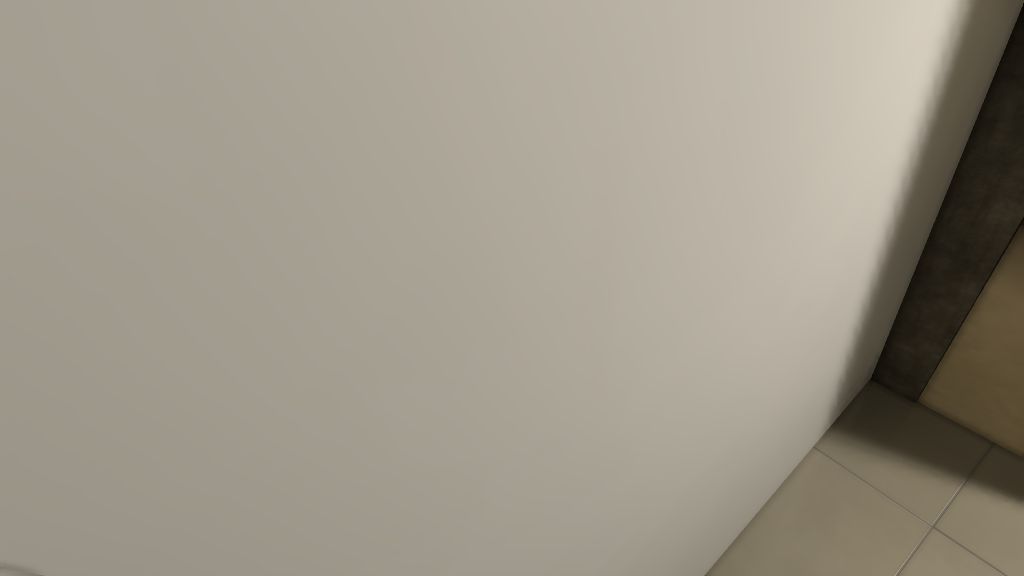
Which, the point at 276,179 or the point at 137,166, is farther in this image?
the point at 276,179

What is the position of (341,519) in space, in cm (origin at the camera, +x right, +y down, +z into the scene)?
(-13.0, 17.6, 37.2)

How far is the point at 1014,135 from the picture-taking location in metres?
0.92

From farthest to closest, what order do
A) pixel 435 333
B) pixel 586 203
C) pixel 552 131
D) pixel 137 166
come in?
pixel 586 203
pixel 435 333
pixel 552 131
pixel 137 166

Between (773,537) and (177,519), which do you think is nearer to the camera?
(177,519)

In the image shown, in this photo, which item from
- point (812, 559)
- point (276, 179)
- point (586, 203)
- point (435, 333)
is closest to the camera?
point (276, 179)

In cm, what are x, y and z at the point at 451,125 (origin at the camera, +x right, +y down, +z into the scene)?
(-3.4, -9.1, 27.5)

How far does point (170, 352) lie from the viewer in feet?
0.79

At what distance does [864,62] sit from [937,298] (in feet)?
3.45

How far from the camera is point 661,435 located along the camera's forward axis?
707 millimetres

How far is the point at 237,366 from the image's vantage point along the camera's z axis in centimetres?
26.4

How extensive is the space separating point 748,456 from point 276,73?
1197 mm

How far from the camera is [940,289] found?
1.25 m

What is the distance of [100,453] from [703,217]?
0.49 m

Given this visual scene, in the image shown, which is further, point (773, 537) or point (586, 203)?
point (773, 537)

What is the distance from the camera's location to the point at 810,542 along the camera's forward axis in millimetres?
1460

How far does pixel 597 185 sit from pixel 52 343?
0.32 metres

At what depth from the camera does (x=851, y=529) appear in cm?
144.7

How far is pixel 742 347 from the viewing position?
2.435 ft

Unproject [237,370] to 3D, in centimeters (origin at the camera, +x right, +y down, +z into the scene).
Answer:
(-14.9, 4.5, 26.5)

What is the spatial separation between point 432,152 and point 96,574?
29.9 centimetres

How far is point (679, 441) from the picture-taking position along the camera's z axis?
76.8 cm

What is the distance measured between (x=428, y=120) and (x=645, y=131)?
18.8 cm
